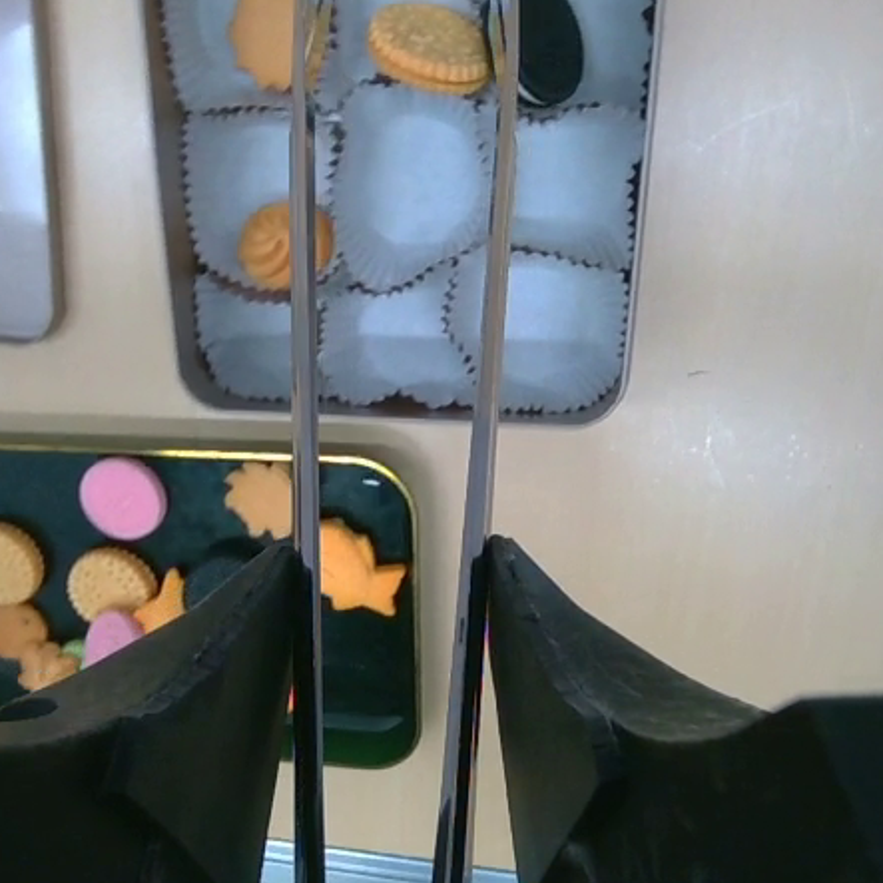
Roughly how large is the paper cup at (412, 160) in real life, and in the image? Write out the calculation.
True size ≈ 7.1 cm
Edges: (412, 90), (412, 278)
Size in the image = 278 − 90 = 188 px
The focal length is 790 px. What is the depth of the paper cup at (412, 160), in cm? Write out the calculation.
Depth = focal length × true size / size in the image = 790 × 7.1 / 188 = 29.8 cm
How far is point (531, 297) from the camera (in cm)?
32.0
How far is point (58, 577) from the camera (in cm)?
43.0
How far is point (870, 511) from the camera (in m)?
0.355
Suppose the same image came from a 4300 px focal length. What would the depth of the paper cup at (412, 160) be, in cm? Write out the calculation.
Depth = focal length × true size / size in the image = 4300 × 7.1 / 188 = 162.4 cm
